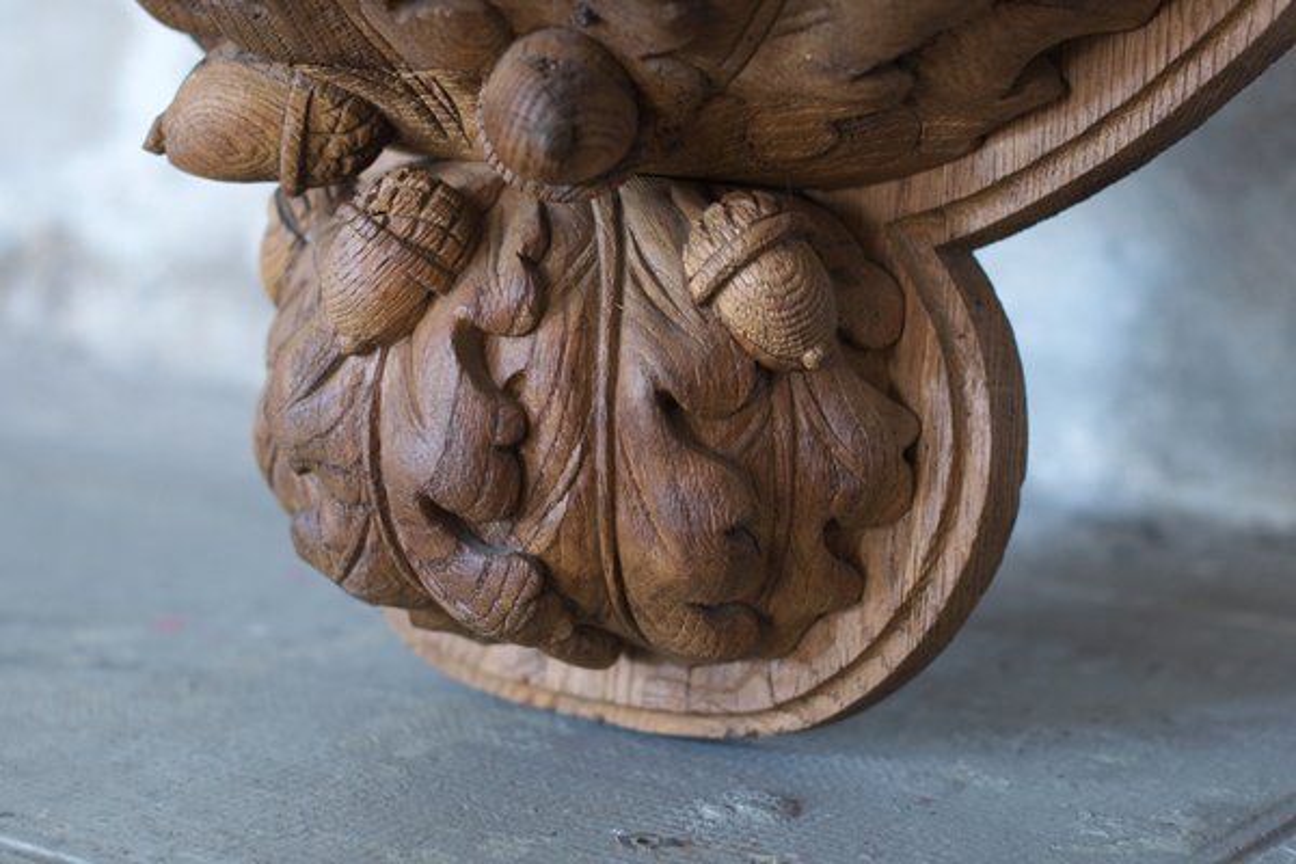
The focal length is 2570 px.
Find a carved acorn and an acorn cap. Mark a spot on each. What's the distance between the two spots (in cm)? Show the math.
Carved acorn: pixel (266, 126), depth ≈ 51.7 cm
Acorn cap: pixel (737, 238), depth ≈ 48.8 cm
Offset across the image ≈ 9.7 cm
Depth offset = 51.7 − 48.8 = 2.9 cm
Distance = √(offset across the image² + depth offset²) = √(9.7² + 2.9²) = 10.1 cm
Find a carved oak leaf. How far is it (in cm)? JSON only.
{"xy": [592, 439], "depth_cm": 49.4}
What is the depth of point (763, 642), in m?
0.525
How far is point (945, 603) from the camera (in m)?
0.516
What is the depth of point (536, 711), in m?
0.569
